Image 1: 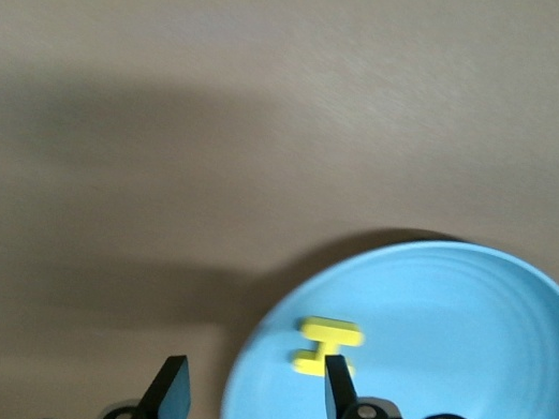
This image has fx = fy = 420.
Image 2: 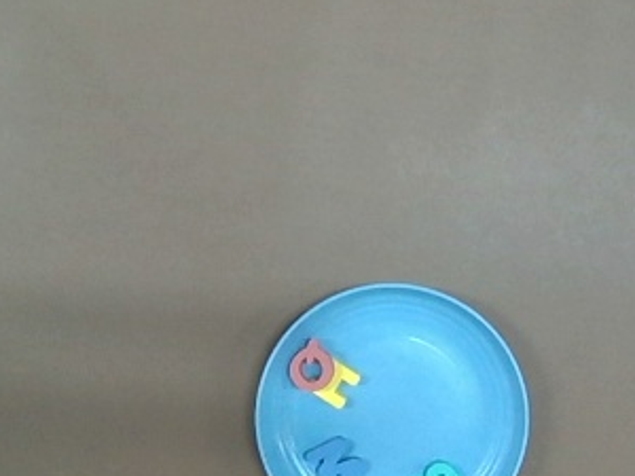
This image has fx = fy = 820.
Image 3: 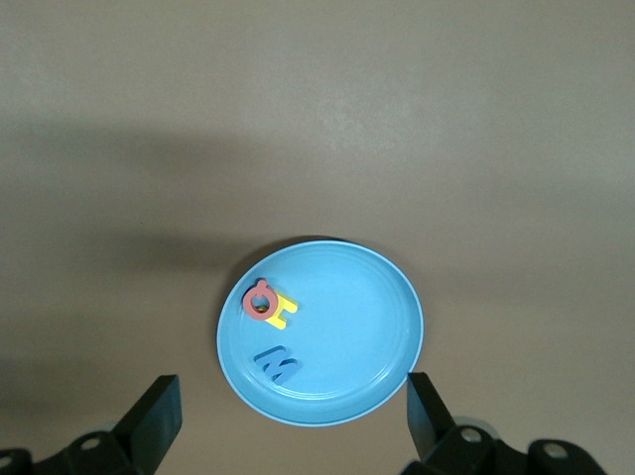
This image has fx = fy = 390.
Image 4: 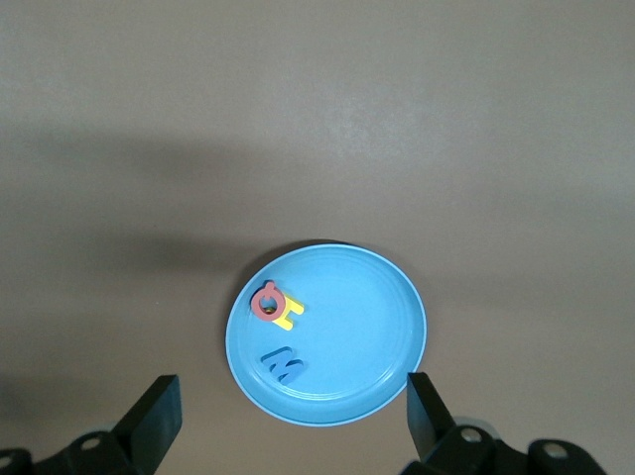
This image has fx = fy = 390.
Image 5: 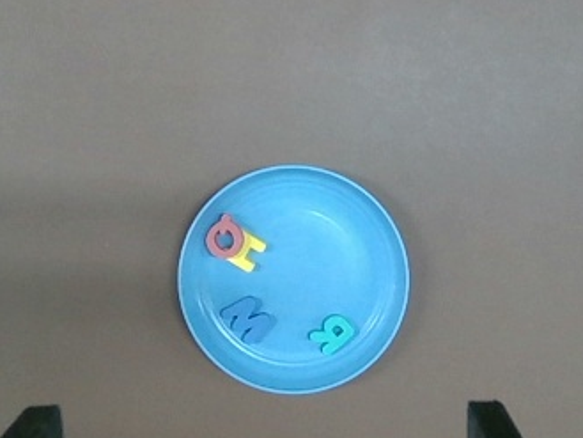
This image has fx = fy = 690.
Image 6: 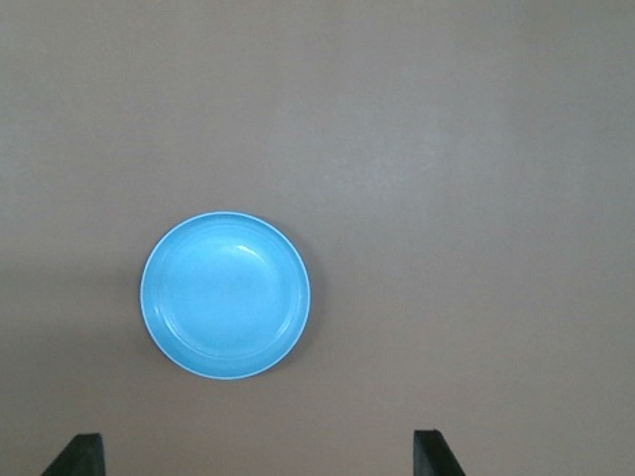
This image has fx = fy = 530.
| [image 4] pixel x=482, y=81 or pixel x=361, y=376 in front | Pixel x=482, y=81. |
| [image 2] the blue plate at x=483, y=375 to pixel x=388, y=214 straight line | 13.8 centimetres. |
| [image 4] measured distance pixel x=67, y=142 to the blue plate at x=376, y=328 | 33.6 centimetres. |
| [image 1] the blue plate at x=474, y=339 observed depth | 22.6 centimetres. |
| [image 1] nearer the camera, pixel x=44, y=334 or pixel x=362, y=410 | Pixel x=362, y=410. |
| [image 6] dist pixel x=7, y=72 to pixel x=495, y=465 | 76.3 centimetres. |
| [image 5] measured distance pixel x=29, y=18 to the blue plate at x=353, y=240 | 34.6 centimetres. |
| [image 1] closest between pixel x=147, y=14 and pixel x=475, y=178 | Pixel x=147, y=14. |
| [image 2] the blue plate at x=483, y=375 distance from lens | 59.3 centimetres. |
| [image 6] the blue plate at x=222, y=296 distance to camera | 62.5 centimetres. |
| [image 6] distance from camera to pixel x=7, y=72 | 60.4 centimetres. |
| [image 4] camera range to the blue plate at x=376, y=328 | 39.9 centimetres. |
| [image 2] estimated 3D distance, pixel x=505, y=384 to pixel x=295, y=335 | 15.7 centimetres. |
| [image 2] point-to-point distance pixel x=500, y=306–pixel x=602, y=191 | 11.3 centimetres. |
